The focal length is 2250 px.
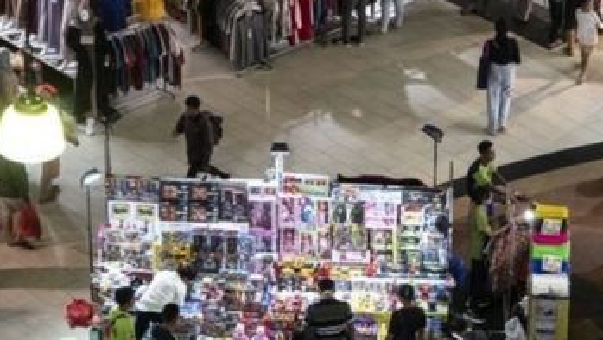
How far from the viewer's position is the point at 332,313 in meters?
19.6

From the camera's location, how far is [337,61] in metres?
26.5

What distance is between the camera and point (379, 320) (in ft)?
68.1

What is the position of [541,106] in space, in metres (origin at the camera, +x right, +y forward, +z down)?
(2.74, 25.56, -0.73)

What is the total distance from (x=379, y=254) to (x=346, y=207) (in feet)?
1.77

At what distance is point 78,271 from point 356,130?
13.6 feet

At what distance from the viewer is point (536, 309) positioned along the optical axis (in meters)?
20.7

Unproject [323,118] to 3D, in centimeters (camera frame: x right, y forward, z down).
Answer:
(25, 2521, -58)

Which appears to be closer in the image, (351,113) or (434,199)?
(434,199)

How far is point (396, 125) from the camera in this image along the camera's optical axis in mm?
25064

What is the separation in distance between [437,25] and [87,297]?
7.39 meters

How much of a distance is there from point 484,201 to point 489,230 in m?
0.32

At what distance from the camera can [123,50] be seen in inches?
974

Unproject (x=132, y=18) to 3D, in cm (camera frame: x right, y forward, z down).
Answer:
(-194, 2571, -174)

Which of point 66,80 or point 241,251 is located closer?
point 241,251

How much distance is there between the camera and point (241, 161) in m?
24.2

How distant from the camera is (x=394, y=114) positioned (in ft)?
83.0

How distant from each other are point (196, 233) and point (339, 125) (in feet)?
14.5

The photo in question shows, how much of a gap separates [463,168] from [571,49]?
3.21 m

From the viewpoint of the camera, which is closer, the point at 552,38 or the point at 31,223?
the point at 31,223

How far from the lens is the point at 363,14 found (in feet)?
87.9
